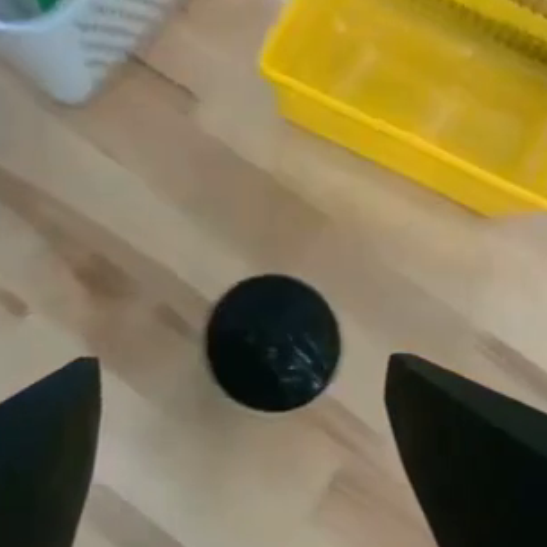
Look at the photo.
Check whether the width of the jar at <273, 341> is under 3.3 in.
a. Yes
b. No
a
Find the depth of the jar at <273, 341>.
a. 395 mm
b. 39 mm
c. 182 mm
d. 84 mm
c
